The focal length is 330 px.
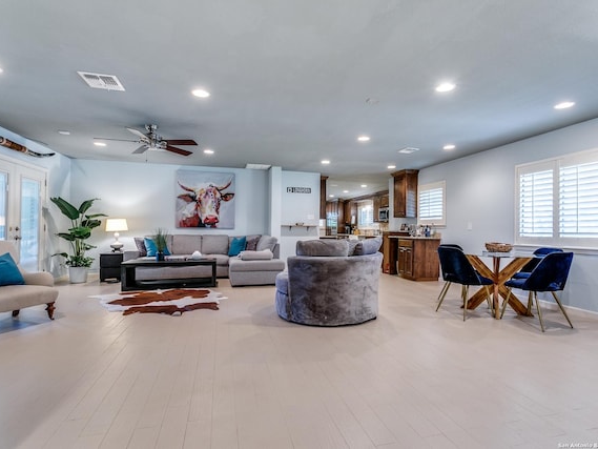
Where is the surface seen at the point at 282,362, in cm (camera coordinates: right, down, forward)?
(-13, 112, 268)

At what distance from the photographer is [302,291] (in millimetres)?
3663

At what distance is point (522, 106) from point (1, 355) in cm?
570

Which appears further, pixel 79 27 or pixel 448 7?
pixel 79 27

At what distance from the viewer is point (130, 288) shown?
570 cm

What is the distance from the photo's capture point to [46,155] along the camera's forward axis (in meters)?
6.27

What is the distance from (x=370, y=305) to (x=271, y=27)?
294cm

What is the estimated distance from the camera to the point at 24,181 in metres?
5.75

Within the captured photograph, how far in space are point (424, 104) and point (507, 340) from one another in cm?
267

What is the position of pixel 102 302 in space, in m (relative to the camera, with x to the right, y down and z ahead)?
(-2.81, 1.12, 4.85)

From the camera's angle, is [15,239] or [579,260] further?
[15,239]

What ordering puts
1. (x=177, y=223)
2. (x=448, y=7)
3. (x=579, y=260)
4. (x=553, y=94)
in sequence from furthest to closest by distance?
1. (x=177, y=223)
2. (x=579, y=260)
3. (x=553, y=94)
4. (x=448, y=7)

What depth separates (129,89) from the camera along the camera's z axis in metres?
3.55

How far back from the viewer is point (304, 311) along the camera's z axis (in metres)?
3.68

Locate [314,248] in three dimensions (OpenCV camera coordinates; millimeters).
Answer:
(183, 274, 3728)

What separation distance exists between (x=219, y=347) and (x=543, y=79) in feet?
12.9

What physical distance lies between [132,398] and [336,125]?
3845 mm

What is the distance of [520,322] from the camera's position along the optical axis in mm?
3842

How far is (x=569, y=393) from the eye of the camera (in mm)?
2133

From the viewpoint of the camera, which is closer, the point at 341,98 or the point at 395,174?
the point at 341,98

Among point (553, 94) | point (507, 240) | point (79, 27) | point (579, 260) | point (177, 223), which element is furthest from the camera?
point (177, 223)

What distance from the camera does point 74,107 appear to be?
416cm

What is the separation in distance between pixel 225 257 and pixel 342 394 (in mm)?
5291
